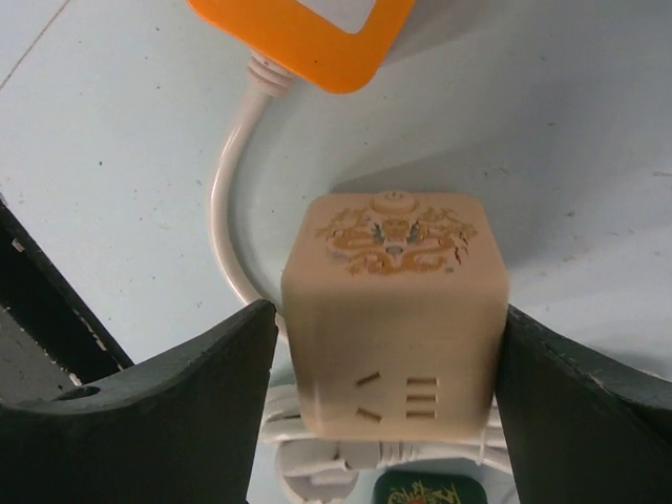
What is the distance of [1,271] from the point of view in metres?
0.190

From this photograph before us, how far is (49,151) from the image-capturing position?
0.158 metres

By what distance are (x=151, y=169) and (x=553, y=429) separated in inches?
5.57

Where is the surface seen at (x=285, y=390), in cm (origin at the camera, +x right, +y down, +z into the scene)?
(-2.1, 5.8, 19.4)

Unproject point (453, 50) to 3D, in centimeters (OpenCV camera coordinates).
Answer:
(3.4, -5.8, 12.6)

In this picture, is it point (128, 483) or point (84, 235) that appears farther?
point (84, 235)

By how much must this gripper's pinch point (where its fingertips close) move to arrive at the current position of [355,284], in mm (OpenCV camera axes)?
(-9, -10, -41)

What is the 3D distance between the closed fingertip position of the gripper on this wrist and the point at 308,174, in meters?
0.049

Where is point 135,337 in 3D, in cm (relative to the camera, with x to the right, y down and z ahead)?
(-8.4, 3.6, 19.9)

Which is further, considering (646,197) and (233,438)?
(646,197)

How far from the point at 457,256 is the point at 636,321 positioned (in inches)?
4.19

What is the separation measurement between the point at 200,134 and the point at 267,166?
0.023m

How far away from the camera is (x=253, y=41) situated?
10.4 centimetres

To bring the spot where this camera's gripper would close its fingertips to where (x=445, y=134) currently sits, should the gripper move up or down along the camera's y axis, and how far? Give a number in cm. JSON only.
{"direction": "up", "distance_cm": 5.4}

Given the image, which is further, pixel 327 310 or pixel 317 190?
pixel 317 190

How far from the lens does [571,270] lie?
0.158 metres

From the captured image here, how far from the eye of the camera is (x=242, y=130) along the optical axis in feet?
0.453

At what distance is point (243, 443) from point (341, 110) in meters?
0.098

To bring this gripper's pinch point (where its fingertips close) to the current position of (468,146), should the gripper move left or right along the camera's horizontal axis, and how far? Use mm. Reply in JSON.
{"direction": "right", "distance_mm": 28}

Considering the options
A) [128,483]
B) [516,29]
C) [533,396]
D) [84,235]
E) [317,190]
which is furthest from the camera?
[84,235]

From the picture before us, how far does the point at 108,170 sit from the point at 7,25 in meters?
0.046

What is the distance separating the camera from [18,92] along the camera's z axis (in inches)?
5.87

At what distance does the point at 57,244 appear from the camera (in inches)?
6.99

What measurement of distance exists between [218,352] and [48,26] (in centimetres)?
11.0

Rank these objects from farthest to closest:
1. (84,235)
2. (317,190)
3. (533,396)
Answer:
(84,235) > (317,190) > (533,396)

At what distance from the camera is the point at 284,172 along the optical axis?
152 millimetres

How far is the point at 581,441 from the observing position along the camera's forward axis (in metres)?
0.073
